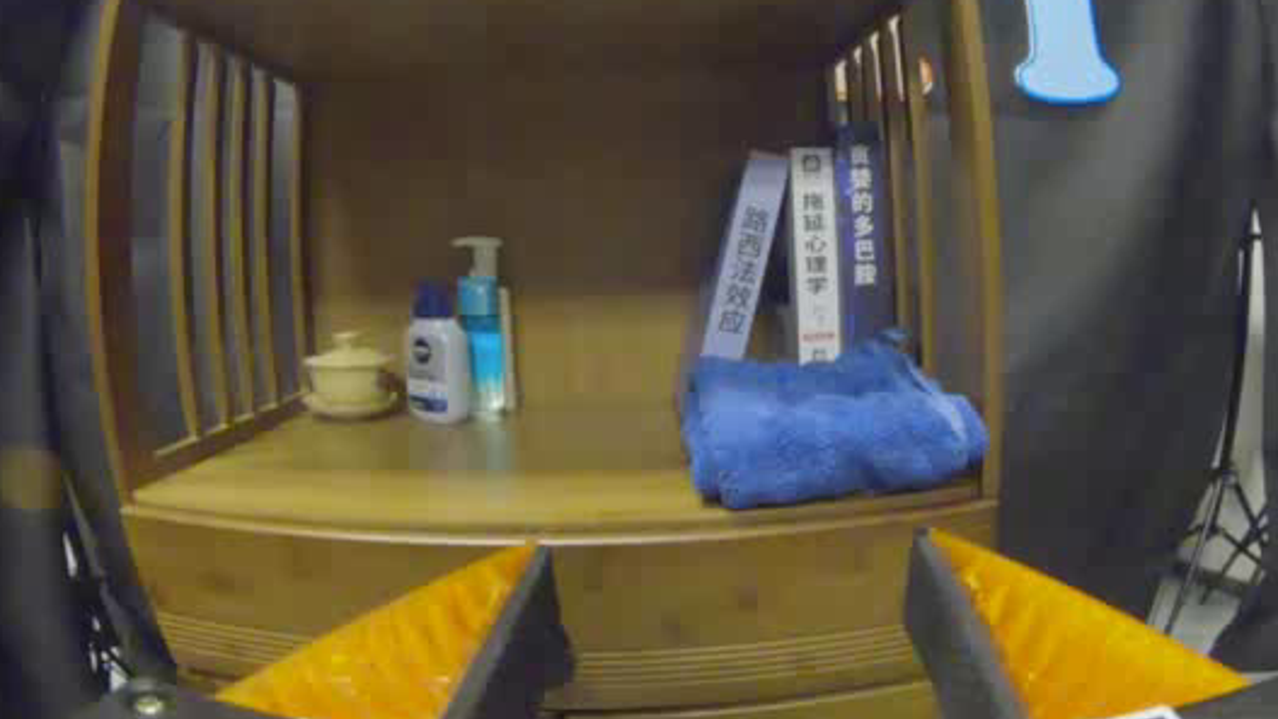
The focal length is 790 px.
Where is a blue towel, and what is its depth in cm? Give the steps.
Pixel: (843, 427)
Opposite edges: (685, 440), (968, 402)
Size in pixels = sqrt((968 - 685)^2 + (440 - 402)^2) = 286 px
True size: about 16.6 cm
Depth = focal length * true size / size in pixels = 790 * 16.6 / 286 = 45.9 cm
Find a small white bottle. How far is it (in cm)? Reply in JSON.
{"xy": [434, 335], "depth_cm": 64.8}
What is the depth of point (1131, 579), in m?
1.060
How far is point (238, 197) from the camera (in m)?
0.584
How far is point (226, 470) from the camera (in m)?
0.466
